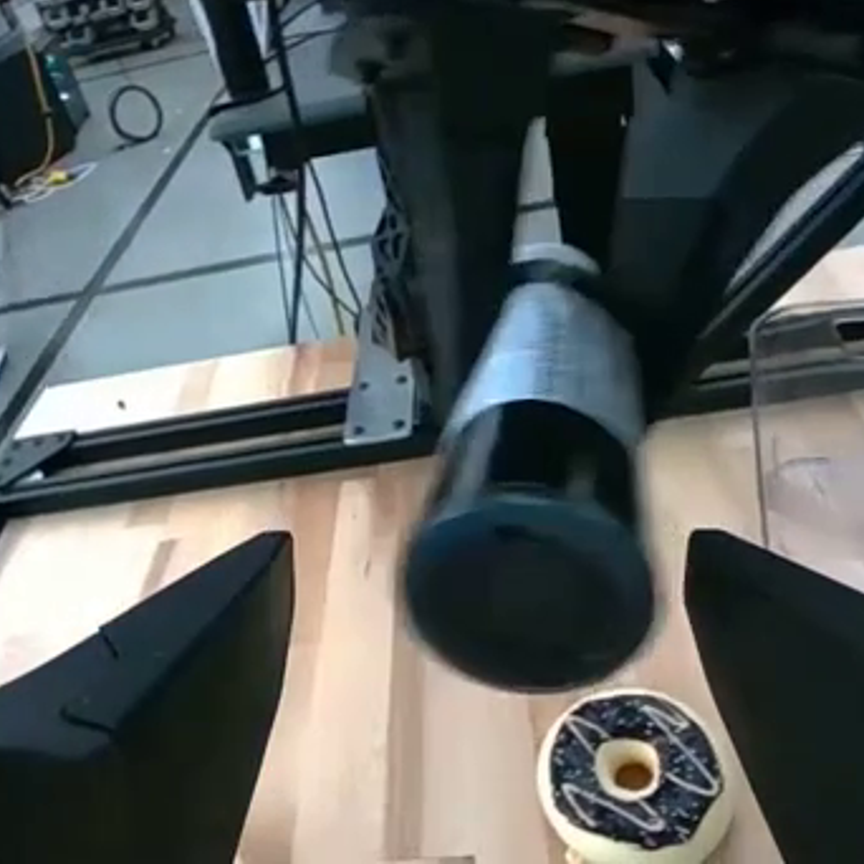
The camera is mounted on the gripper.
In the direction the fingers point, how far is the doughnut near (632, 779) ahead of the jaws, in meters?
Roughly 0.187 m.
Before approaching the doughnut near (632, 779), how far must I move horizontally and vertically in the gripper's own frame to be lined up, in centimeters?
8.3 cm to the right, then 21.8 cm down.
